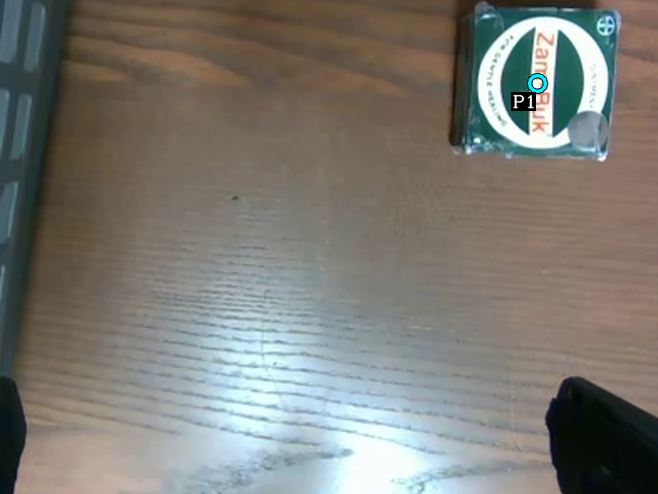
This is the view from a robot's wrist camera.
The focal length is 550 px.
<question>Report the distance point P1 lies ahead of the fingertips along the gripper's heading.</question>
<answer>Roughly 16.5 cm</answer>
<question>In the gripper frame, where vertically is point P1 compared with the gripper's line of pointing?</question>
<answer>Up 2.2 cm</answer>
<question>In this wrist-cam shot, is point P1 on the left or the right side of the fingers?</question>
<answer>Right</answer>
